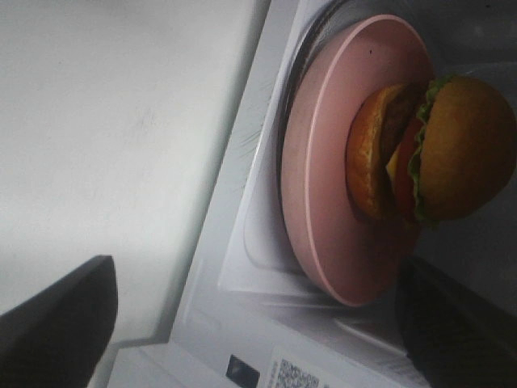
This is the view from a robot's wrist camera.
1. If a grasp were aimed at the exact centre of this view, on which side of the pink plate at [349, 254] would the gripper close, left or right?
left
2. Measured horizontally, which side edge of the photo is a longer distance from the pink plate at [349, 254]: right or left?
left
